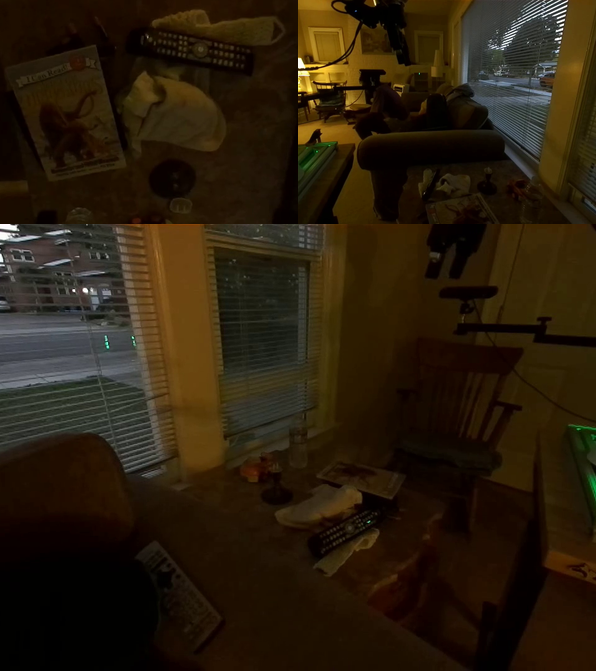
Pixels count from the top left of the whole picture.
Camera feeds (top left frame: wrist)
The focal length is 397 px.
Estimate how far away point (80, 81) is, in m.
0.653
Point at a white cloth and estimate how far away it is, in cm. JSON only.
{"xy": [181, 117], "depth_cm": 68.8}
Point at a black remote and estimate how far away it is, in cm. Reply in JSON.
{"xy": [202, 50], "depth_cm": 63.9}
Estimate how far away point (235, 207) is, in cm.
85.1
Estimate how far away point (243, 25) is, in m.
0.644
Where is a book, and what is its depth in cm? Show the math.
Location: (67, 109)
Opposite edges: (49, 56), (80, 176)
Span in the image = sqrt((80 - 49)^2 + (176 - 56)^2) = 124 px
Physical span ≈ 22.6 cm
Distance = focal length * physical span / span in the image = 397 * 22.6 / 124 = 72.4 cm
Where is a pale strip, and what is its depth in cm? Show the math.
Location: (246, 31)
Opposite edges: (152, 21), (284, 33)
Span in the image = sqrt((284 - 152)^2 + (33 - 21)^2) = 133 px
Physical span ≈ 21.9 cm
Distance = focal length * physical span / span in the image = 397 * 21.9 / 133 = 65.4 cm
